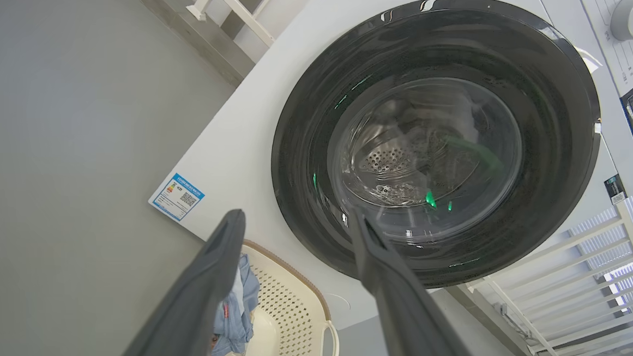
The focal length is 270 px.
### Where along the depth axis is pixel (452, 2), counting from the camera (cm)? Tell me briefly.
About 29.4 centimetres from the camera.

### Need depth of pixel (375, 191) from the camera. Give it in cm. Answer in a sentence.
I'd estimate 51.3 centimetres.

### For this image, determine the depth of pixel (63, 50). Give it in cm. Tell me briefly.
Maybe 56.2 centimetres.

